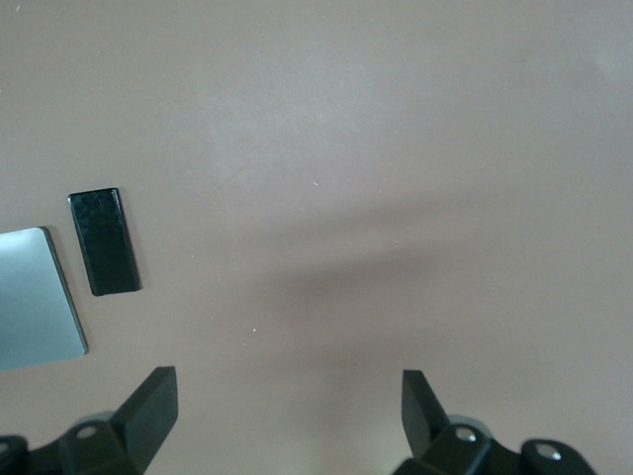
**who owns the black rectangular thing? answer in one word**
unknown

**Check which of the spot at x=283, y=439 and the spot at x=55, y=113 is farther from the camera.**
spot at x=283, y=439

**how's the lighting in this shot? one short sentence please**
it's fairly dim and uneven, with soft glare and blurry shadows on the surface.

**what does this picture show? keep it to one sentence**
a shiny black rectangular object and part of a silvery flat item sit on a plain greyish-beige surface, with two dark gripper fingers at the bottom edge.

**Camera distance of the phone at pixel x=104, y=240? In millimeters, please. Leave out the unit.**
569

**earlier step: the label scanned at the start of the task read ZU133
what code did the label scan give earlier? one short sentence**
the label read ZU133.

